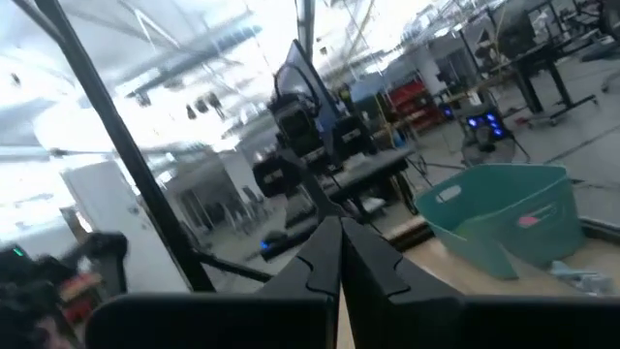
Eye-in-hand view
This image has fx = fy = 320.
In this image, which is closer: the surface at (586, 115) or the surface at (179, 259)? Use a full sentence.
Comparing the surface at (586, 115) and the surface at (179, 259), the smaller distance from the camera belongs to the surface at (179, 259).
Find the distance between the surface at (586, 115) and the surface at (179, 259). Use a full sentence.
The vector from the surface at (586, 115) to the surface at (179, 259) has a length of 4.84 metres.
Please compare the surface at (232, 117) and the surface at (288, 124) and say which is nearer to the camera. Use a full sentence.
For the surface at (232, 117) versus the surface at (288, 124), closer to the camera is the surface at (288, 124).
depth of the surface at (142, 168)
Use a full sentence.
The estimated depth of the surface at (142, 168) from the camera is 0.73 metres.
